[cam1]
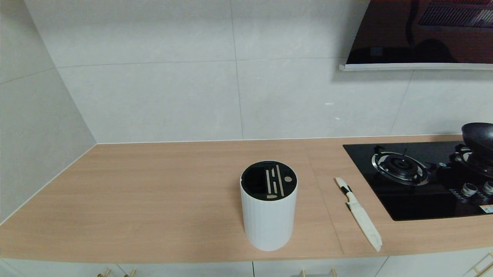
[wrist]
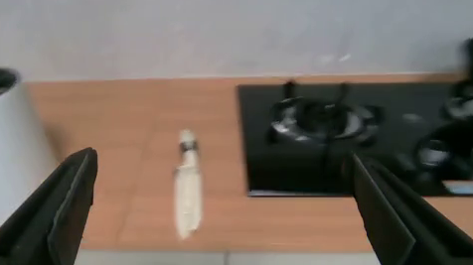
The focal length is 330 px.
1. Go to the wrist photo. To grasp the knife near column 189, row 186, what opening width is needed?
1.8 inches.
